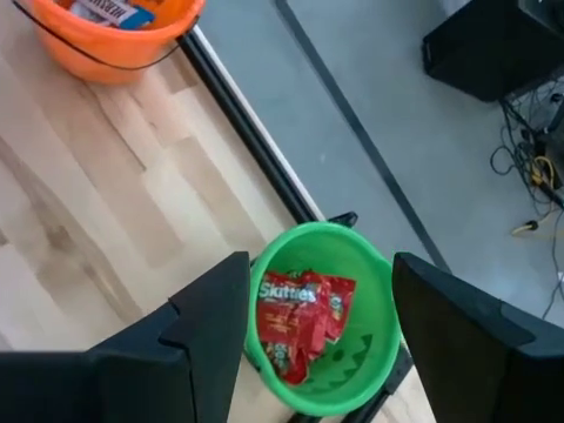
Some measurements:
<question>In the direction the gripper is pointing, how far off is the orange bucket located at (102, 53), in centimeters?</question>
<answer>26.7 cm</answer>
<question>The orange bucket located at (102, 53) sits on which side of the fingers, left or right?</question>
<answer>left</answer>
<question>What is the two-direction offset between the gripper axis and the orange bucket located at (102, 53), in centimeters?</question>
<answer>left by 18.1 cm; up by 6.6 cm</answer>
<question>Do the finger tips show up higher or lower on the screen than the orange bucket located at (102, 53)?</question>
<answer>lower</answer>
